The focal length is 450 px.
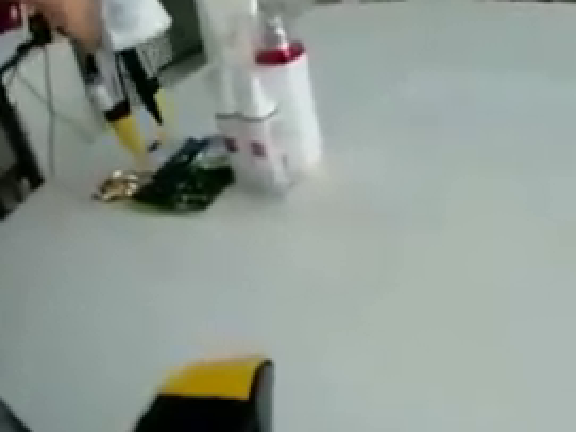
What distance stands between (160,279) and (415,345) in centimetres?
21.5

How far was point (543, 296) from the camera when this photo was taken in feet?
0.82

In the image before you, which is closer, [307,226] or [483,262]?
[483,262]

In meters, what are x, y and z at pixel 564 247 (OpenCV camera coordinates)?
(0.197, 0.028, 0.276)

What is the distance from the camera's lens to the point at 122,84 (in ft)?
1.59

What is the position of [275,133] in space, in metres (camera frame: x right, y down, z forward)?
(-0.013, -0.072, 0.391)

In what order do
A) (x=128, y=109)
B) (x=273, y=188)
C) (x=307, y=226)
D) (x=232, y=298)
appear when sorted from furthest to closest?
1. (x=128, y=109)
2. (x=273, y=188)
3. (x=307, y=226)
4. (x=232, y=298)

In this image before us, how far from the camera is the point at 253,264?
35.2 cm

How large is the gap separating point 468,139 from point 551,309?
0.771ft

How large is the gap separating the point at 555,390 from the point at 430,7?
97.2 centimetres

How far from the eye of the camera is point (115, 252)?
41.0cm

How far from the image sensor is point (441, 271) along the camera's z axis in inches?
11.67

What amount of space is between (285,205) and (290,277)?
94 mm

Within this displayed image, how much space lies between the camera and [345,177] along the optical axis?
16.47 inches

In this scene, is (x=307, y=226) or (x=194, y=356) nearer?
(x=194, y=356)

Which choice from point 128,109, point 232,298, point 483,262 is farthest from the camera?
point 128,109

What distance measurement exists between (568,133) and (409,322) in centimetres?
29.1

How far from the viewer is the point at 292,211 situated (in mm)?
395

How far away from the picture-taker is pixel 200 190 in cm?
45.4

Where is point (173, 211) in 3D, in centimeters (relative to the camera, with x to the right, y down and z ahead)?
(-11.8, -0.2, 44.2)

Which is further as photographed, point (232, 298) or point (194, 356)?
point (232, 298)

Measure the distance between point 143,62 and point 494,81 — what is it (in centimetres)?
46.3

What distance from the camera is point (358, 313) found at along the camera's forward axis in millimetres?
287
